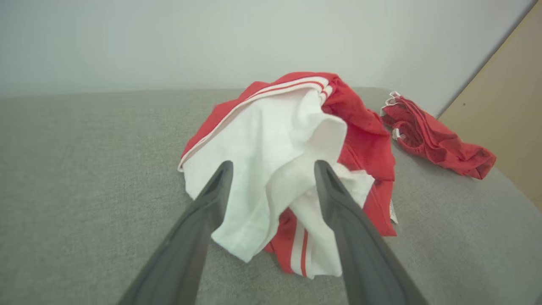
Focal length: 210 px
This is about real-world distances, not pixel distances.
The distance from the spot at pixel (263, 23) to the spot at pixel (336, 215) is 516 millimeters.
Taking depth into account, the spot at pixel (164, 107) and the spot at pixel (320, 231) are 265 millimeters apart.
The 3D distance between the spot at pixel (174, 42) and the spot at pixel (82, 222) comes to 397 millimeters.
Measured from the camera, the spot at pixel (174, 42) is 434 millimeters away.
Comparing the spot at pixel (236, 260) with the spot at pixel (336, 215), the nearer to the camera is the spot at pixel (336, 215).
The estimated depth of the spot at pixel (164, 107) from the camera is 293 millimeters.
